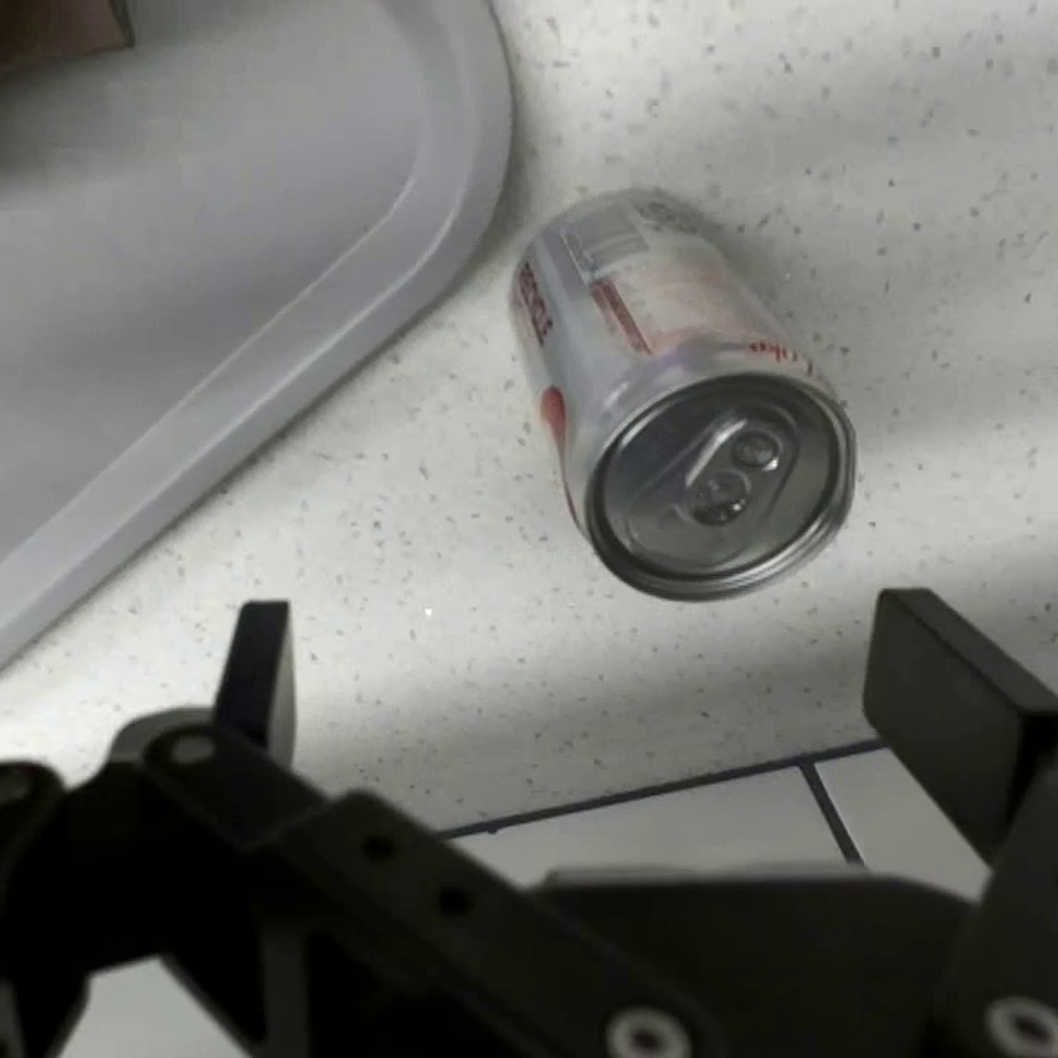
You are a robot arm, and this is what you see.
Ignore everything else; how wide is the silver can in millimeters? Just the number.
52
